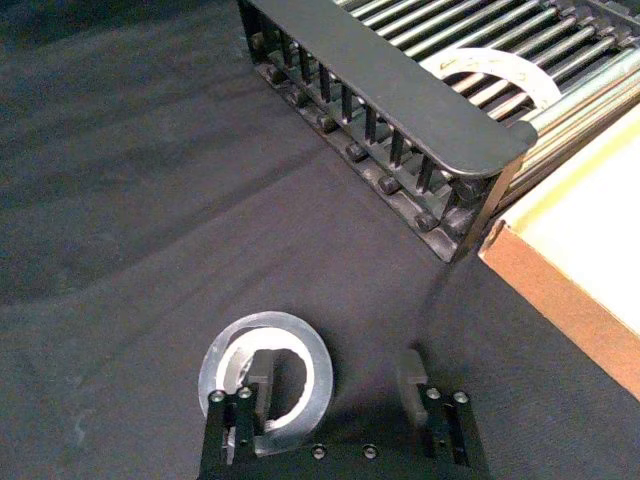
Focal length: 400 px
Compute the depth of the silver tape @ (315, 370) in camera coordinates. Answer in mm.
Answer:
Around 173 mm.
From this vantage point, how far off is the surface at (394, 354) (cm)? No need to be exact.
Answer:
Around 19 cm.
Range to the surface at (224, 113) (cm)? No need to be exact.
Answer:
Around 28 cm.
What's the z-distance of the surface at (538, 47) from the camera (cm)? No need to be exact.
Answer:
Around 28 cm.
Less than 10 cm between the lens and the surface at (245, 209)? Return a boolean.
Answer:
False
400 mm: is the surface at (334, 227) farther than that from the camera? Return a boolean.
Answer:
False
